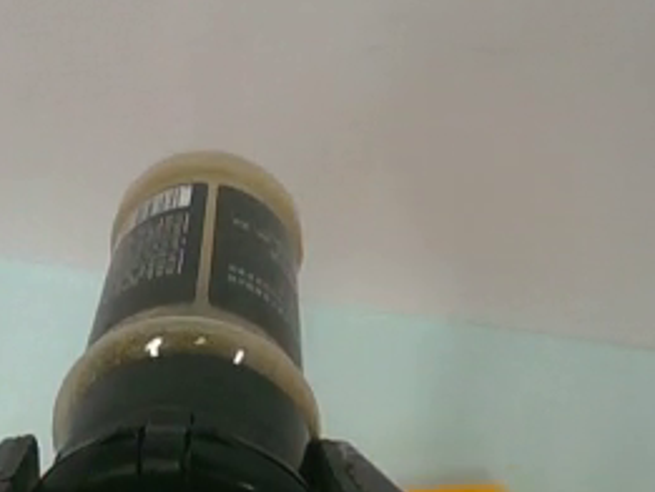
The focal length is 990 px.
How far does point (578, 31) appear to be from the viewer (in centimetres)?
40.3

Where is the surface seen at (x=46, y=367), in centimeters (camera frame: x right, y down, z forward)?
(-17.9, 7.7, 60.7)

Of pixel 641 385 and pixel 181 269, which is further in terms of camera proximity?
pixel 641 385

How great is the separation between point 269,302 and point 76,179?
0.431m

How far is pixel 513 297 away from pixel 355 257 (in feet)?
0.296

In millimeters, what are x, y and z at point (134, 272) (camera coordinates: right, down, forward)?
(-32, 4, 158)

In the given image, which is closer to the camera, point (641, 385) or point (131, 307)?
point (131, 307)

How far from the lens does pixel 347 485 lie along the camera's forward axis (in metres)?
0.118

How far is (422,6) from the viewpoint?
0.406m

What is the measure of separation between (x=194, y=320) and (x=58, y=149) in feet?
1.407

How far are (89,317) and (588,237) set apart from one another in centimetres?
31.0

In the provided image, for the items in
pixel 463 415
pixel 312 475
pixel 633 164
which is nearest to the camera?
pixel 312 475

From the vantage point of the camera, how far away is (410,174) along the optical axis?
0.495m

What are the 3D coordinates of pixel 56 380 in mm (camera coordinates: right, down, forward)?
(-172, 85, 602)

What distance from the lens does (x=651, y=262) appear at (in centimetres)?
51.4

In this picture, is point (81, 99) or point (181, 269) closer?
point (181, 269)

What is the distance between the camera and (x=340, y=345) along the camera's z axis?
23.52 inches

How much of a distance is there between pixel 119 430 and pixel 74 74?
0.399 meters

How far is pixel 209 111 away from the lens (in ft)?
1.594

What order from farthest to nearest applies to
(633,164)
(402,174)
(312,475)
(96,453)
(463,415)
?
(463,415) → (402,174) → (633,164) → (312,475) → (96,453)

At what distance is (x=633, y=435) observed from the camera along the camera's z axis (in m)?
0.550

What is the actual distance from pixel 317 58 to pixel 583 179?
0.443 ft

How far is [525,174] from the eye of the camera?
1.568ft
